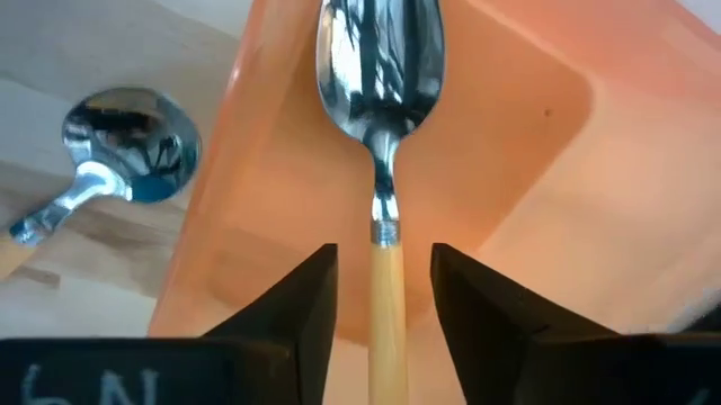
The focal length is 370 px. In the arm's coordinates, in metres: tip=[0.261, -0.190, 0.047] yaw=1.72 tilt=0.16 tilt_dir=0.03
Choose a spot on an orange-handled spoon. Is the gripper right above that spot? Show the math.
Orange-handled spoon: pixel (381, 169)
Going straight down, the gripper lands at: (391, 237)
Offset right in the picture ≈ -0.003 m
Offset up in the picture ≈ 0.019 m
Picture right, in the arm's axes = (cos(yaw), sin(yaw)) = (cos(1.72), sin(1.72)) = (-0.149, 0.989)
Picture up, in the arm's axes = (-sin(yaw), cos(yaw)) = (-0.989, -0.149)
Move = offset right × picture right + offset up × picture up = -0.003 × (-0.149, 0.989) + 0.019 × (-0.989, -0.149) = (-0.018, -0.006) m
Goal = tip + move = (0.261, -0.190) + (-0.018, -0.006) = (0.243, -0.196) m
Length of the move = √((-0.018)² + (-0.006)²) = 0.019 m
Lined up (within 0.02 m)? 0.019 < 0.02, so yes
